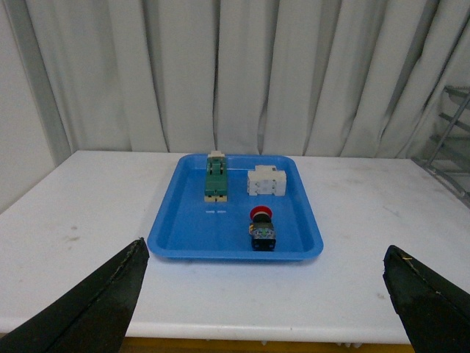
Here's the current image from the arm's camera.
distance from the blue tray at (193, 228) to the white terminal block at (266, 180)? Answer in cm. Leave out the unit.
17.4
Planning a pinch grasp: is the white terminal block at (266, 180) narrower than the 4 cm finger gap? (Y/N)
N
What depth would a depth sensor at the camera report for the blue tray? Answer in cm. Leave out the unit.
50.7
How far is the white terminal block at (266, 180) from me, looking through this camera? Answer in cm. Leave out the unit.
58.0
